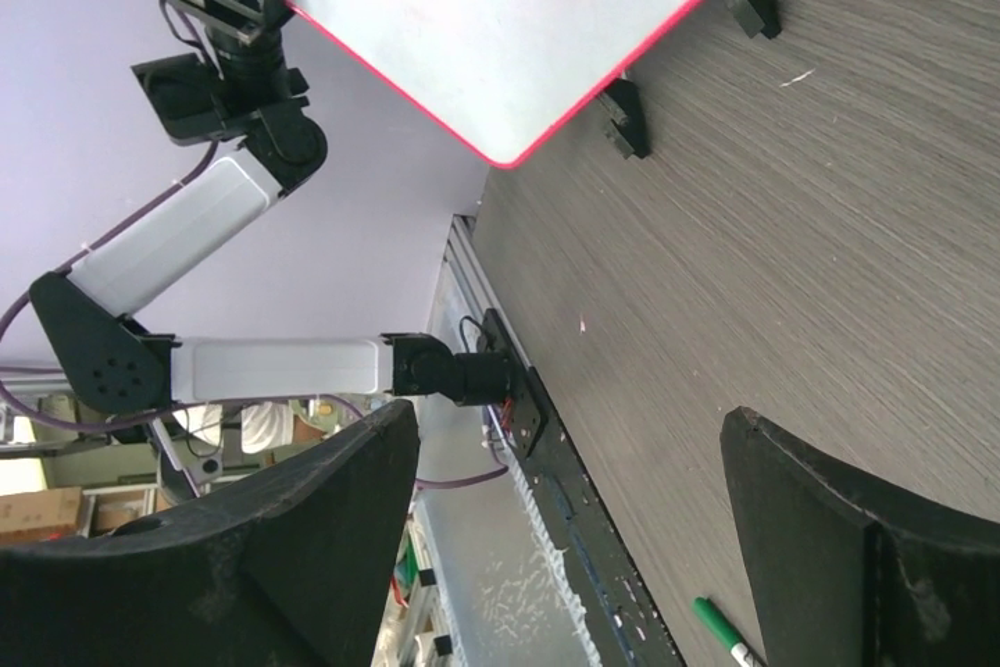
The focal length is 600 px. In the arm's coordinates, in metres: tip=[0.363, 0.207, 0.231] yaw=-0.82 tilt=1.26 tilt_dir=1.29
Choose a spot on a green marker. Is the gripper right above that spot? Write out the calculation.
Green marker: at (709, 614)
Spot straight below the gripper: (991, 402)
Gap right in the image ~ -0.188 m
Gap up in the image ~ -0.150 m
Image right, in the arm's axes = (cos(yaw), sin(yaw)) = (cos(-0.82), sin(-0.82)) = (0.682, -0.731)
Image up, in the arm's axes = (-sin(yaw), cos(yaw)) = (0.731, 0.682)
Move = gap right * image right + gap up * image up = -0.188 * (0.682, -0.731) + (-0.150) * (0.731, 0.682) = (-0.238, 0.035) m
New position = tip + move = (0.363, 0.207) + (-0.238, 0.035) = (0.125, 0.242) m
Length of the move = sqrt((-0.238)**2 + 0.035**2) = 0.241 m
Lined up (within 0.02 m)? 0.241 >= 0.02, so no
